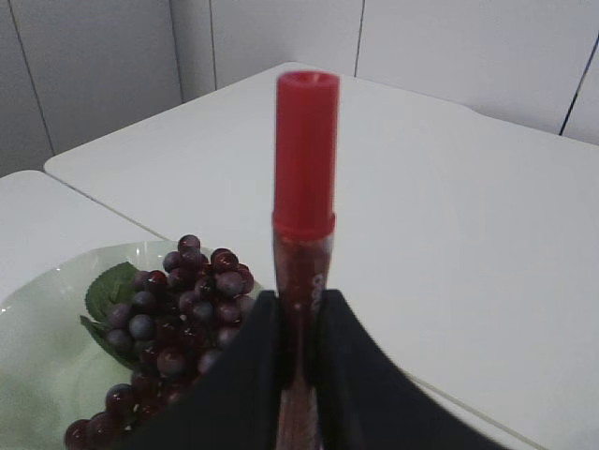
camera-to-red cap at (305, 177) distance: 9.2 cm
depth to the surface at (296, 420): 11.9 cm
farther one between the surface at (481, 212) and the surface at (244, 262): The surface at (481, 212)
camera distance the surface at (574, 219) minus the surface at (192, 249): 20.1 cm
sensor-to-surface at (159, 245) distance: 42.2 cm
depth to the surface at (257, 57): 109.4 cm
